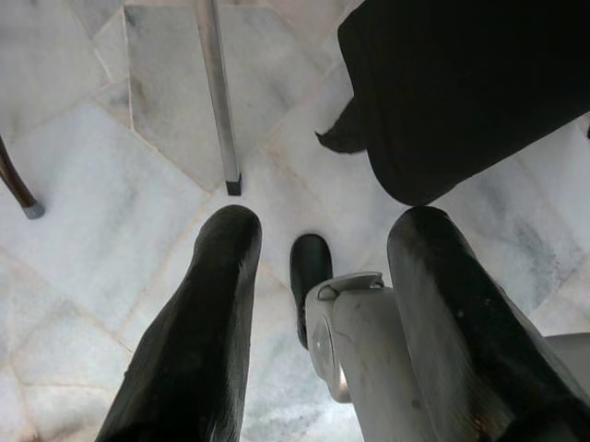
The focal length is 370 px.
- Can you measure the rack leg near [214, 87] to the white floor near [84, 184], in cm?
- They're about 33.0 cm apart.
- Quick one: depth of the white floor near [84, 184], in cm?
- The depth is 61.5 cm.
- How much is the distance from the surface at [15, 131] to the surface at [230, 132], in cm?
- Straight line: 39.4 cm.
